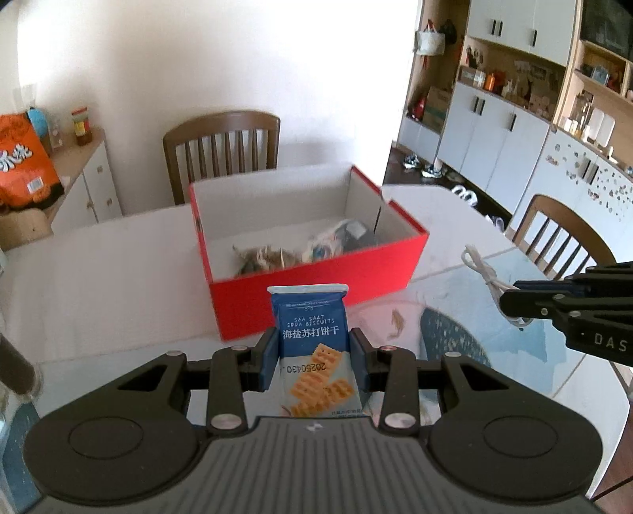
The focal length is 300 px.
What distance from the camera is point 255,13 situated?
2.490ft

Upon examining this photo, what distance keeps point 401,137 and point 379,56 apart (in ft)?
6.812

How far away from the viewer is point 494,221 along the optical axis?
81.60 inches

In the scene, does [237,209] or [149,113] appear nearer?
[237,209]

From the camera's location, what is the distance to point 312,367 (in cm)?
13.9

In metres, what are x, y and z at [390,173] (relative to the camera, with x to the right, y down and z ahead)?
(0.714, -0.837, 2.600)

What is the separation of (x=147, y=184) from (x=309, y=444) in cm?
127.0

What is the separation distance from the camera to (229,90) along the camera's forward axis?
3.098 ft

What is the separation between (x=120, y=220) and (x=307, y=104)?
902 mm

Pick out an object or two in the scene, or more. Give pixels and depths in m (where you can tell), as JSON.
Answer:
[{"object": "crumpled wrapper", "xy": [340, 237], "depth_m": 0.445}, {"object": "cable", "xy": [482, 273]}, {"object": "blue soda biscuit pack", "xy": [313, 348], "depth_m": 0.144}, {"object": "red box", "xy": [317, 277]}, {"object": "blue-patterned mat", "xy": [454, 340], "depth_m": 0.375}]

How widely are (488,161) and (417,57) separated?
1.364 metres

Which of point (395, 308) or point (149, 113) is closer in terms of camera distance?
point (395, 308)

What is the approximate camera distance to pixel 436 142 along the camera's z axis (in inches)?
97.99

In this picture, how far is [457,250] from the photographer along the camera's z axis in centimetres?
52.8

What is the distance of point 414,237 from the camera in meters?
0.355

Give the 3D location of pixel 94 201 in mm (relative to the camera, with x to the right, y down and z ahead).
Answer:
(-688, -195, 731)

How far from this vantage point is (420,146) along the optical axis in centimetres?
271.6

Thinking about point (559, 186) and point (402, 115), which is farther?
point (402, 115)
